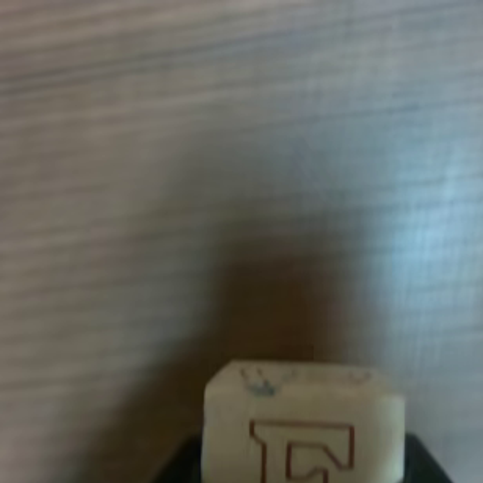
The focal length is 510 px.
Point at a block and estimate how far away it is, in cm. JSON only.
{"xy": [303, 421], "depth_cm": 7.2}
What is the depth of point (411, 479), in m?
0.075
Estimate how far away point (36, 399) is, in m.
0.107
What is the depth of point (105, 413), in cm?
10.7
